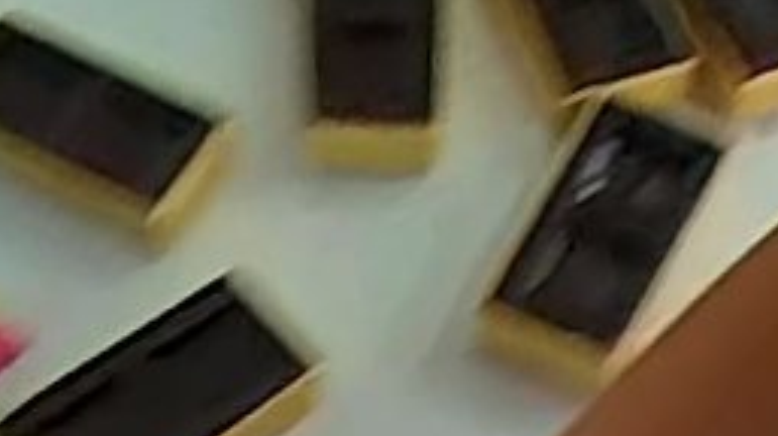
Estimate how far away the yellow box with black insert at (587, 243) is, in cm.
65.2
